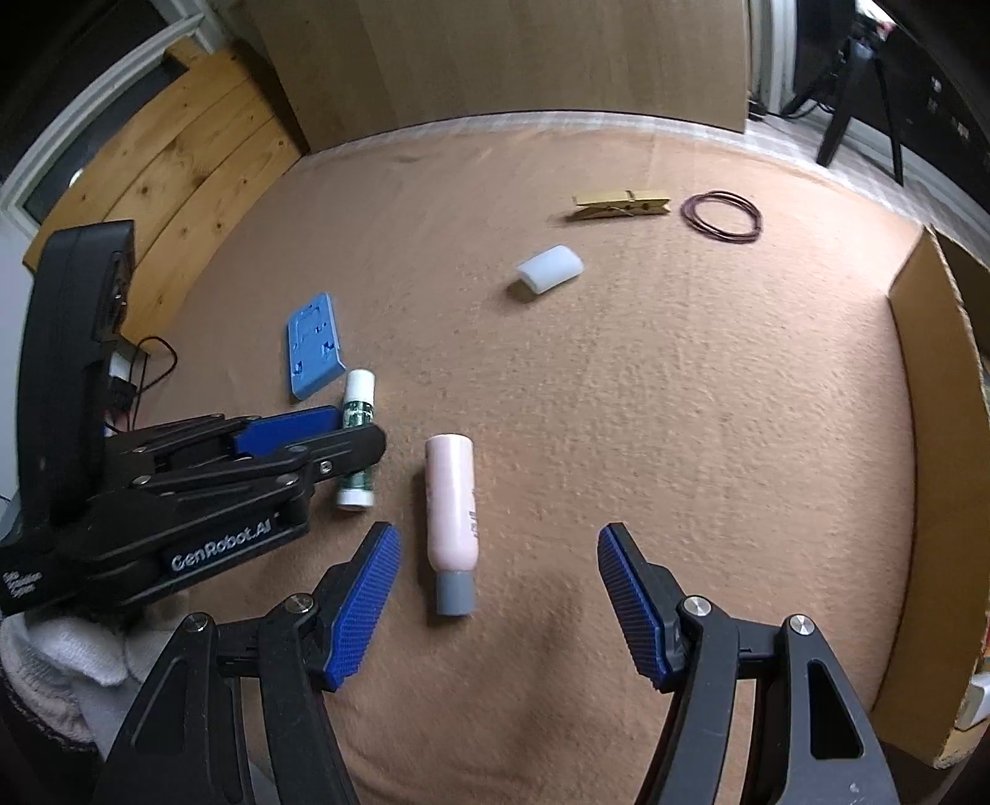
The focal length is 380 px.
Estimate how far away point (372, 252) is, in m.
0.24
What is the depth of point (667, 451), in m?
0.15
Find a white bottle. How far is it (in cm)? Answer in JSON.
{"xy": [451, 521], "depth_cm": 14.1}
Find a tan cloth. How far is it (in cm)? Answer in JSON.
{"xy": [716, 398], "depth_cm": 14.7}
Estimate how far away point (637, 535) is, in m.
0.14
